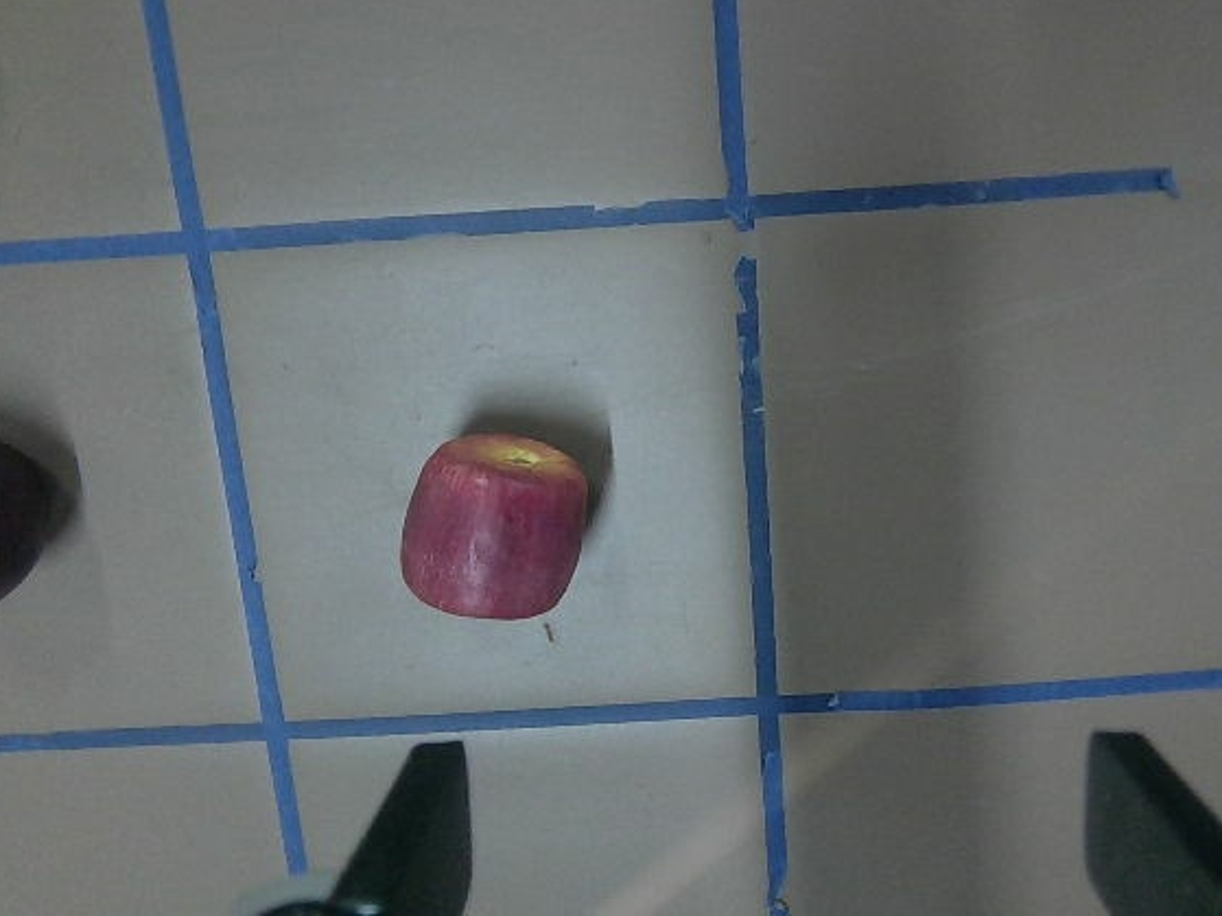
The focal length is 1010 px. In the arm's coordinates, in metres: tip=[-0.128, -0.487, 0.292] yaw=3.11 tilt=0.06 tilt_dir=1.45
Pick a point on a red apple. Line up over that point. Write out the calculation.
Red apple: pixel (495, 521)
Where the gripper would land: (727, 406)
Gap right in the picture ≈ -0.093 m
Gap up in the picture ≈ -0.032 m
Picture right, in the arm's axes = (cos(yaw), sin(yaw)) = (cos(3.11), sin(3.11)) = (-1.000, 0.032)
Picture up, in the arm's axes = (-sin(yaw), cos(yaw)) = (-0.032, -1.000)
Move = gap right * picture right + gap up * picture up = -0.093 * (-1.000, 0.032) + (-0.032) * (-0.032, -1.000) = (0.094, 0.029) m
New position = tip + move = (-0.128, -0.487) + (0.094, 0.029) = (-0.034, -0.458) m
Distance to move = sqrt(0.094^2 + 0.029^2) = 0.098 m
Lined up to begin with (within 0.02 m)? 0.098 >= 0.02, so no
